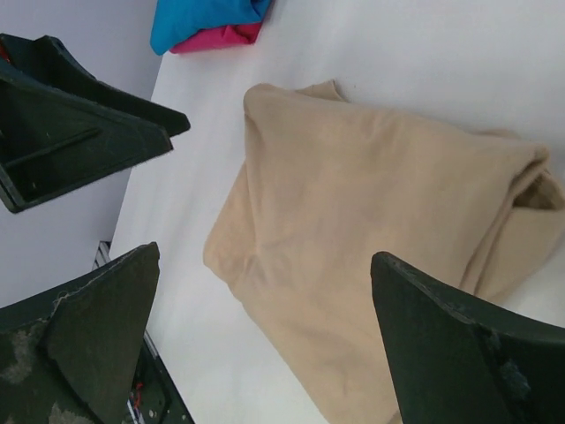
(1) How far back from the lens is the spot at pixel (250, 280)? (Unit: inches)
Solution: about 14 in
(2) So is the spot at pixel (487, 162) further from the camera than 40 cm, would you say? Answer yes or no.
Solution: no
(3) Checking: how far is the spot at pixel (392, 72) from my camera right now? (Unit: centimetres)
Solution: about 30 cm
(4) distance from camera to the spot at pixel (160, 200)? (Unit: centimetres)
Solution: about 58 cm
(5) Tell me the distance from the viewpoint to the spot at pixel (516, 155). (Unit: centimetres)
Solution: about 21 cm
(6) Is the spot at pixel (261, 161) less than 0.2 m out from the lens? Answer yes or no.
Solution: no
